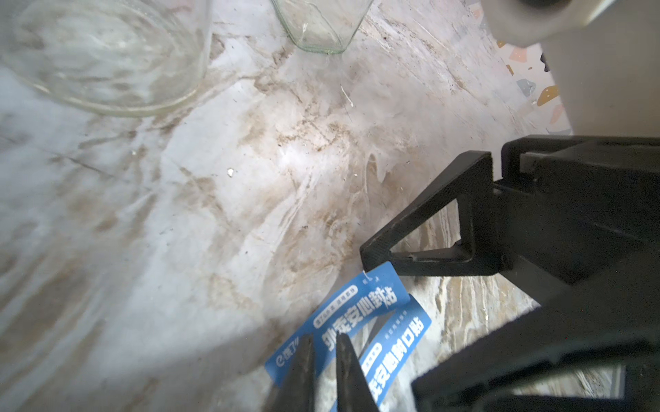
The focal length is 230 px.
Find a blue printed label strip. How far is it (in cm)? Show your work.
Pixel: (386, 355)
Opposite edges: (374, 338), (407, 359)
Apparent span = sqrt((407 - 374)**2 + (359 - 338)**2) = 39 px
Physical span ~ 2.0 cm
Depth = focal length * physical span / apparent span = 230 * 2.0 / 39 = 11.8 cm
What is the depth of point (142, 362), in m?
0.07
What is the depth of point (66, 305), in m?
0.07
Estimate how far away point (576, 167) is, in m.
0.08
